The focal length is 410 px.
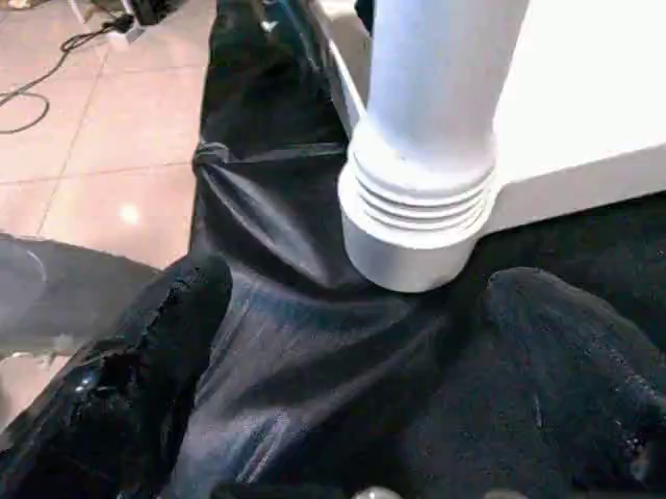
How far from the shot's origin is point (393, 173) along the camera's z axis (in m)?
0.122

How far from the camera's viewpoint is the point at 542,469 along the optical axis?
0.424 ft

